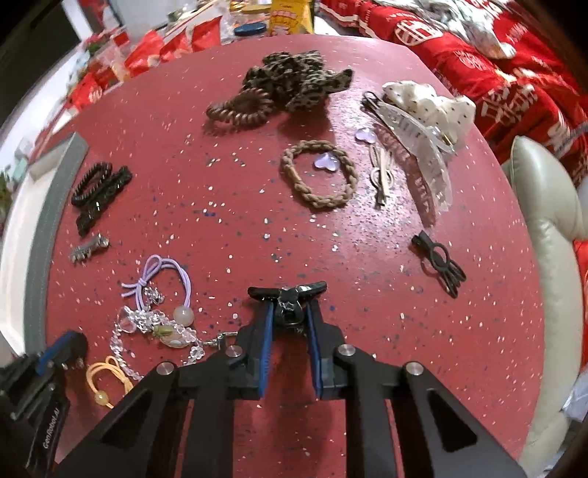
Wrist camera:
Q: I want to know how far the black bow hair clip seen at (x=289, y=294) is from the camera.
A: 4.8 inches
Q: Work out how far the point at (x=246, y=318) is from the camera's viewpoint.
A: 5.1 inches
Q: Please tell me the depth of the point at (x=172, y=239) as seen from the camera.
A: 5.8 inches
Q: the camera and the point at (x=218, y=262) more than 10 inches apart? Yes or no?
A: No
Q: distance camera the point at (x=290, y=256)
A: 5.5 inches
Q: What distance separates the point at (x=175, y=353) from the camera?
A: 4.9 inches
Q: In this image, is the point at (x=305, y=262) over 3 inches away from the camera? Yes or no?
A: Yes
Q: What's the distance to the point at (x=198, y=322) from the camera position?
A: 5.1 inches
